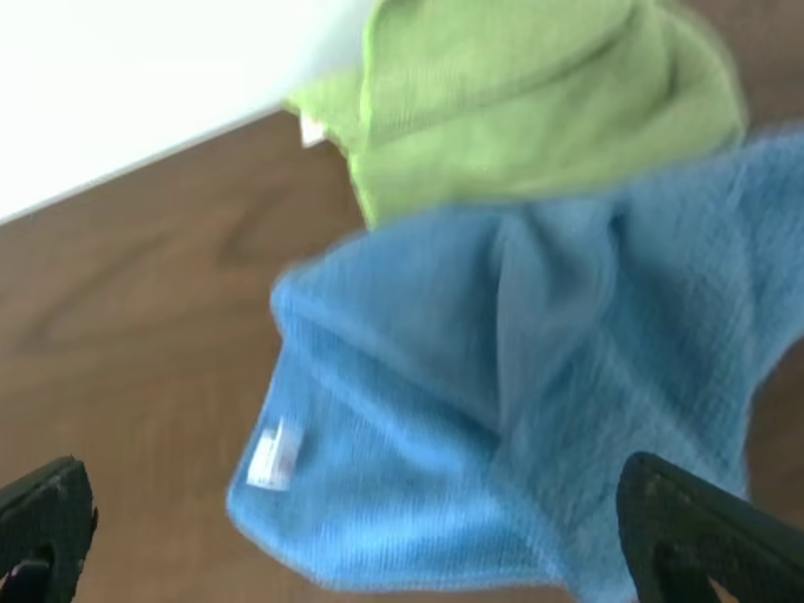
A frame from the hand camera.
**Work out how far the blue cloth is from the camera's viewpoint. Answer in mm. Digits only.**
159

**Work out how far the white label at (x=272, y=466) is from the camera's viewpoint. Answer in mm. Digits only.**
217

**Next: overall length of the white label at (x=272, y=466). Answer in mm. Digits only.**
26

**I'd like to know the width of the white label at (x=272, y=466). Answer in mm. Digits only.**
17

